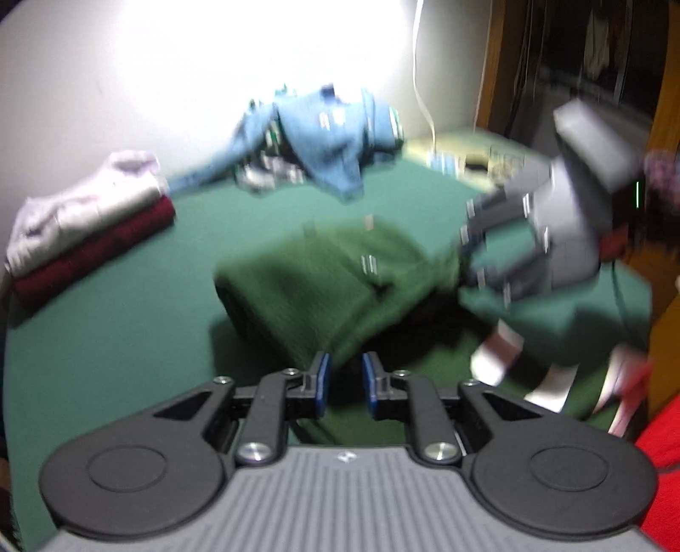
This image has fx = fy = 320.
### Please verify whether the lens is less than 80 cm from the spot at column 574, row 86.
No.

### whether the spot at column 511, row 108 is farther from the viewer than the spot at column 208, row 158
Yes.

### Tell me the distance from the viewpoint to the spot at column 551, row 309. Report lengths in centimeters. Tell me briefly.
30.6 cm or so.

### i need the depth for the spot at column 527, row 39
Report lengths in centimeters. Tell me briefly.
Looks like 109.0 cm.

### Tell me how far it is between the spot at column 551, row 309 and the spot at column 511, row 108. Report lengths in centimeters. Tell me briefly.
About 158.5 cm.

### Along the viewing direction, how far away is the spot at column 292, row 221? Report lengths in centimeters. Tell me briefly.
The spot at column 292, row 221 sits about 41.2 cm away.

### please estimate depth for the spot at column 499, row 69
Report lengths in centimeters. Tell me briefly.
Close to 109.6 cm.

